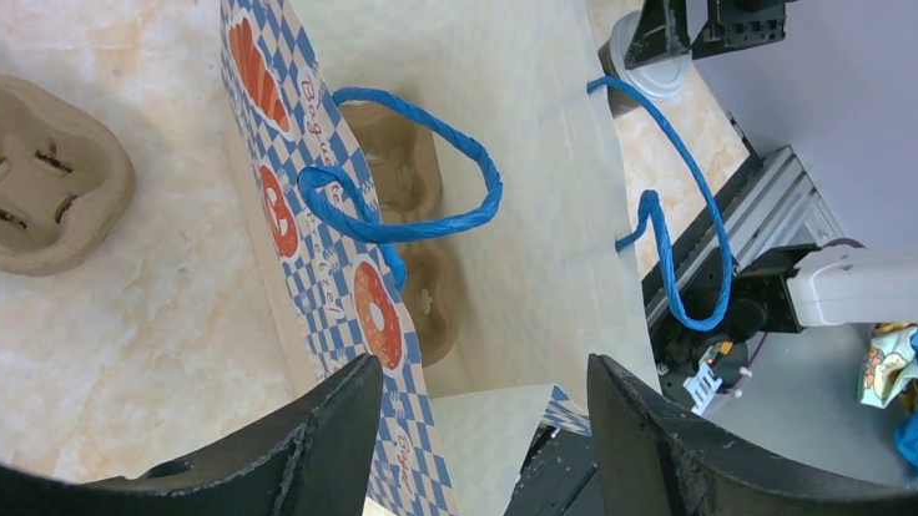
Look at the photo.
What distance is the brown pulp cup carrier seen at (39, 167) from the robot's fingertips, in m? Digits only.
0.372
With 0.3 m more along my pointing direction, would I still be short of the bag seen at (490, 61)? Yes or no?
no
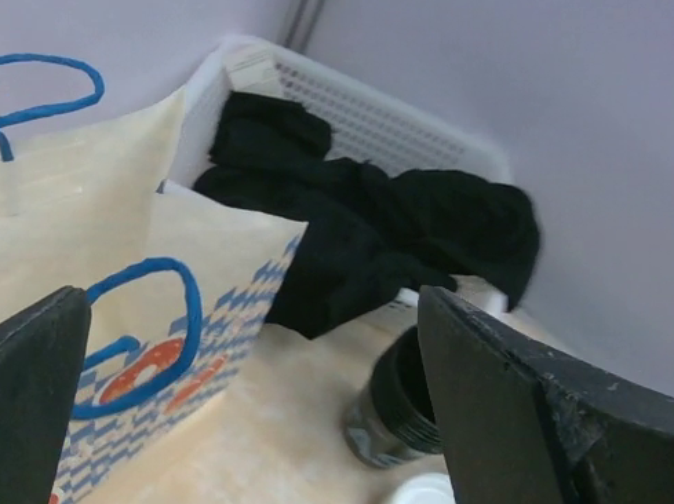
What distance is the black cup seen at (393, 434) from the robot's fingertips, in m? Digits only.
0.337
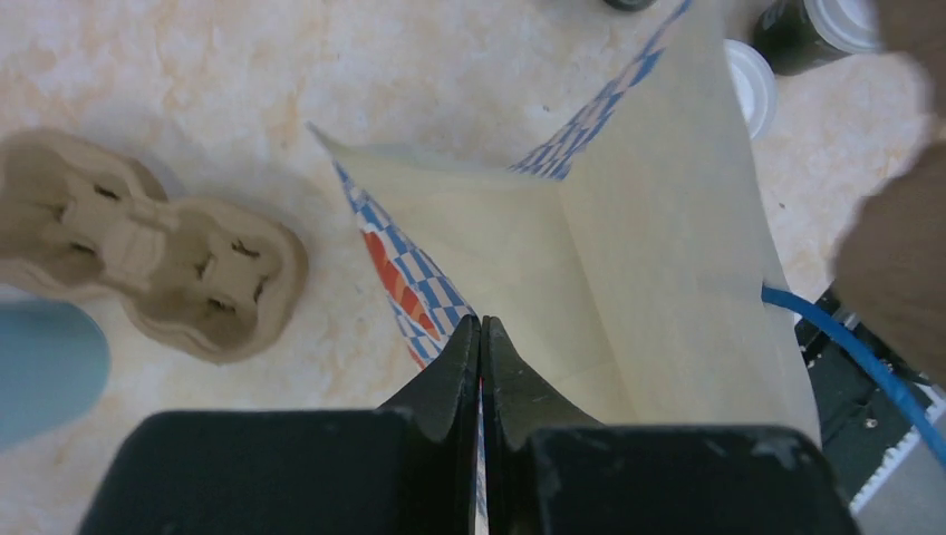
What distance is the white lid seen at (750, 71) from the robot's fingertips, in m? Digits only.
0.375
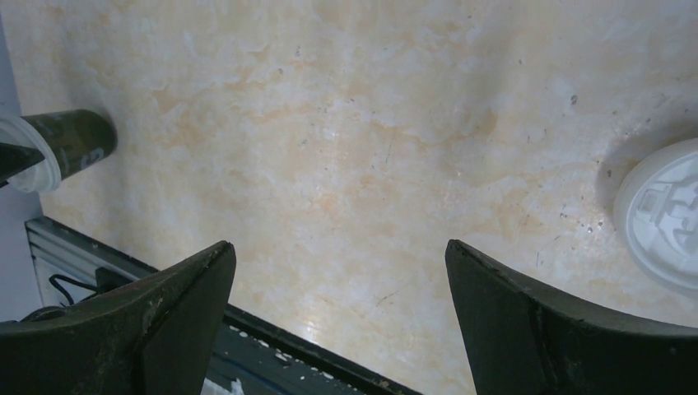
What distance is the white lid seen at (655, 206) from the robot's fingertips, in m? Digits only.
0.191
